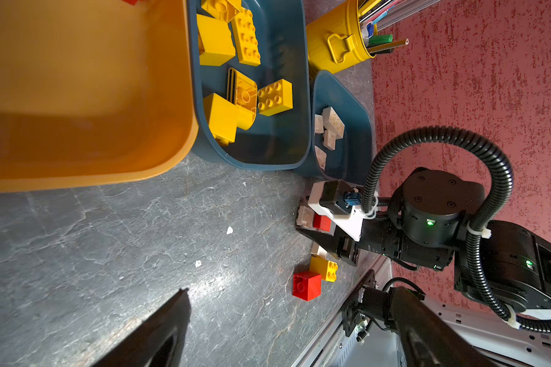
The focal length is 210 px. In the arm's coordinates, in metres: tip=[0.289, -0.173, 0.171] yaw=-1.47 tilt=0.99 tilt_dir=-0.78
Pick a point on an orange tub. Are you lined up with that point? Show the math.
Orange tub: at (99, 119)
Where the gripper would land, going straight down: (159, 249)
Offset right in the picture: about -0.051 m
Offset up in the picture: about 0.105 m
Picture right, in the arm's axes = (cos(yaw), sin(yaw)) = (cos(-1.47), sin(-1.47)) = (0.101, -0.995)
Picture up, in the arm's axes = (-sin(yaw), cos(yaw)) = (0.995, 0.101)
Move = offset right * picture right + offset up * picture up = -0.051 * (0.101, -0.995) + 0.105 * (0.995, 0.101) = (0.099, 0.061) m
New position = tip + move = (0.289, -0.173) + (0.099, 0.061) = (0.388, -0.112) m
Length of the move = sqrt(0.099^2 + 0.061^2) = 0.116 m
Lined up (within 0.02 m)? 0.116 >= 0.02, so no
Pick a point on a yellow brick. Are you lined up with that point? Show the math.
Yellow brick: at (323, 266)
Where the gripper would land, going straight down: (159, 249)
Offset right in the picture: about 0.255 m
Offset up in the picture: about -0.065 m
Picture right, in the arm's axes = (cos(yaw), sin(yaw)) = (cos(-1.47), sin(-1.47)) = (0.101, -0.995)
Picture up, in the arm's axes = (-sin(yaw), cos(yaw)) = (0.995, 0.101)
Move = offset right * picture right + offset up * picture up = 0.255 * (0.101, -0.995) + (-0.065) * (0.995, 0.101) = (-0.039, -0.260) m
New position = tip + move = (0.289, -0.173) + (-0.039, -0.260) = (0.250, -0.433) m
Length of the move = sqrt((-0.039)^2 + (-0.260)^2) = 0.263 m
Lined up (within 0.02 m)? 0.263 >= 0.02, so no
